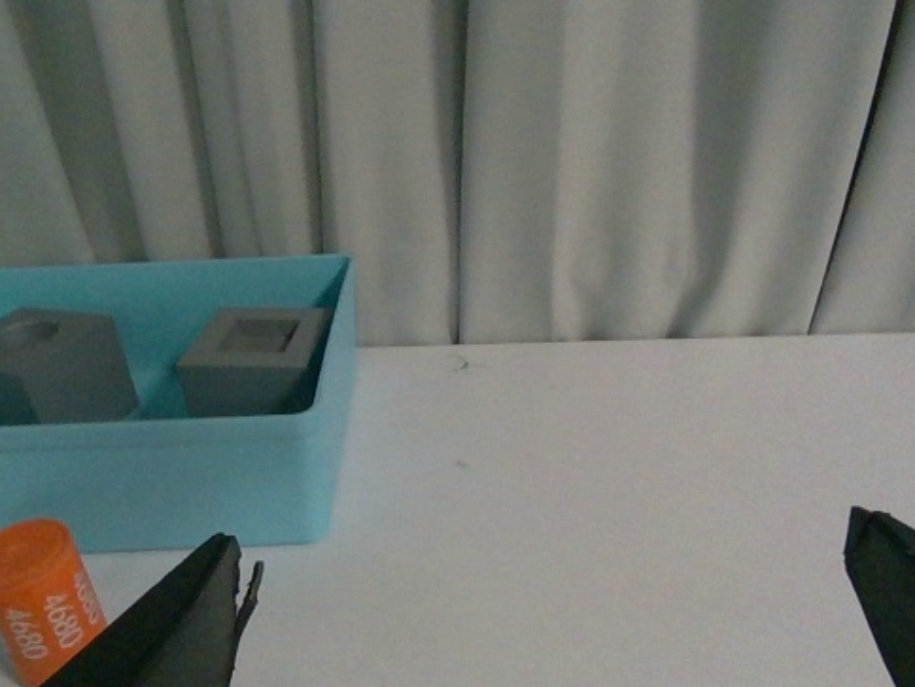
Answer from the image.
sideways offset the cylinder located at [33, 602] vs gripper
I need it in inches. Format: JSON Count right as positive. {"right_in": -8.2}
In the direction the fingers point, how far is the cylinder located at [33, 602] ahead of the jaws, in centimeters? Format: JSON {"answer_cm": 17.4}
